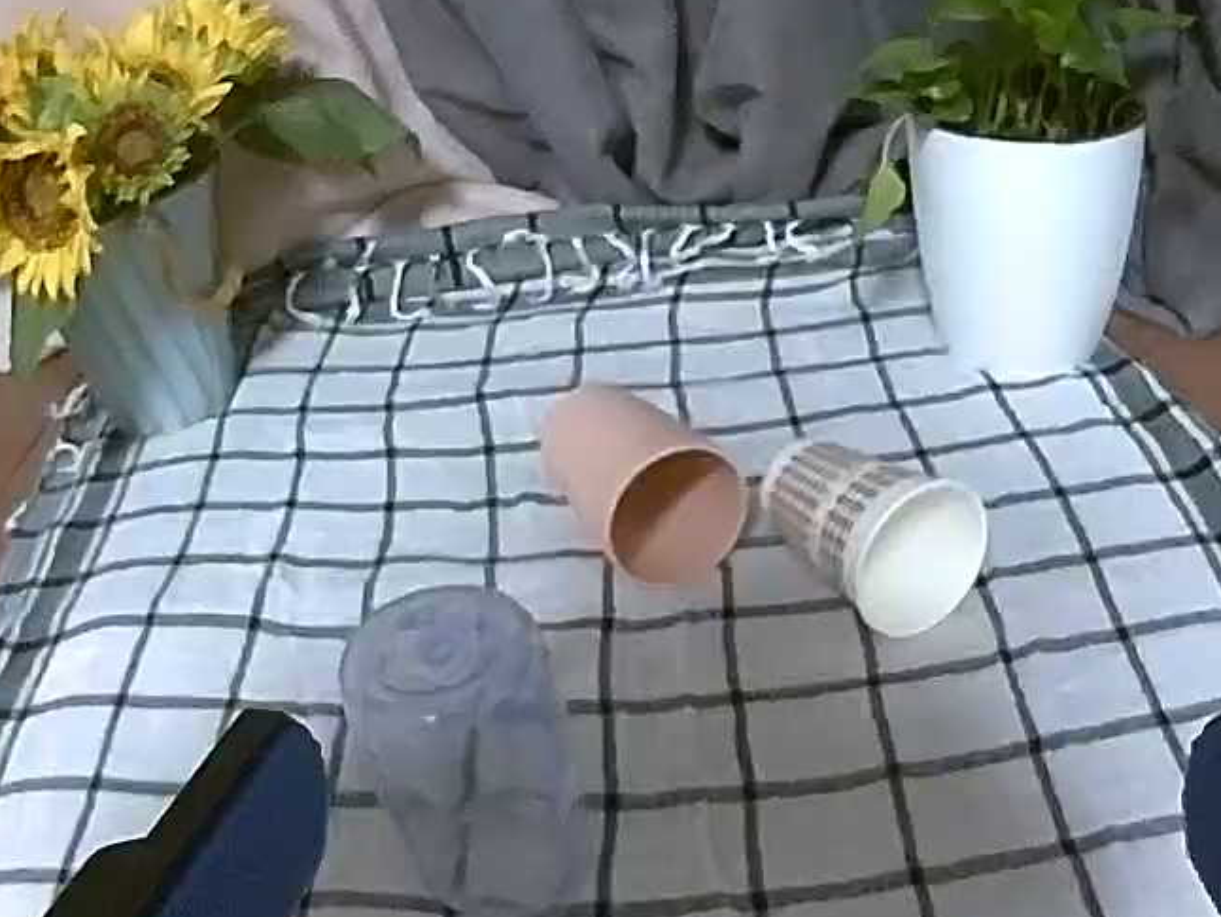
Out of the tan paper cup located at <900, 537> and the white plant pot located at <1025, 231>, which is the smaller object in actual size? the tan paper cup
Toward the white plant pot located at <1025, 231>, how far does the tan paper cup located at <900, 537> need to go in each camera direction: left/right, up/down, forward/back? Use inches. 3.5 in right, 6.1 in up and 5.4 in forward
